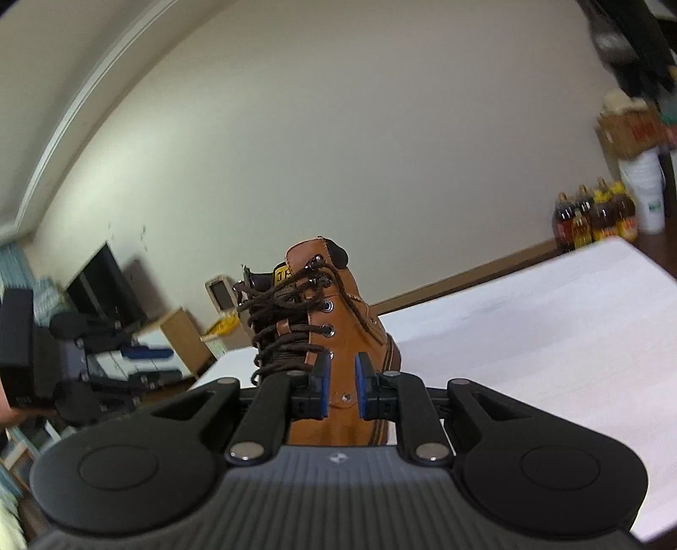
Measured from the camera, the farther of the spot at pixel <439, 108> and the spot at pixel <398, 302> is the spot at pixel <398, 302>.
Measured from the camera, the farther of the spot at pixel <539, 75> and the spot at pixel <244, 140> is the spot at pixel <244, 140>.
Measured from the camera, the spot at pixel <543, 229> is 5.1 ft away.
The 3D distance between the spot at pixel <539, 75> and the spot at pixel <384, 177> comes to 3.6 ft.
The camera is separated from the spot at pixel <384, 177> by 5.3 ft.
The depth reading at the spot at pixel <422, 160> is 5.0 ft.
